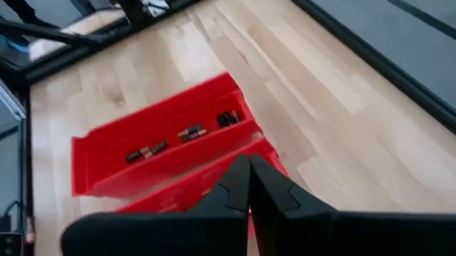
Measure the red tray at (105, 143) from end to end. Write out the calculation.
Actual size ≈ 29.9 cm
Endpoints: (72, 179), (246, 105)
Size in pixels = √((246 - 72)² + (179 - 105)²) = 189 px
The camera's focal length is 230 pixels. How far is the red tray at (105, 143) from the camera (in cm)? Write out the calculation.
Depth = focal length · actual size / size in pixels = 230 · 29.9 / 189 = 36.4 cm
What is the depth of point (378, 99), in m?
0.420
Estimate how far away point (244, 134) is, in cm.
37.1
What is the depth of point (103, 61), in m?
0.615
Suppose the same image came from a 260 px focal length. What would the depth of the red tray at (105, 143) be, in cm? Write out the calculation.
Depth = focal length · actual size / size in pixels = 260 · 29.9 / 189 = 41.1 cm
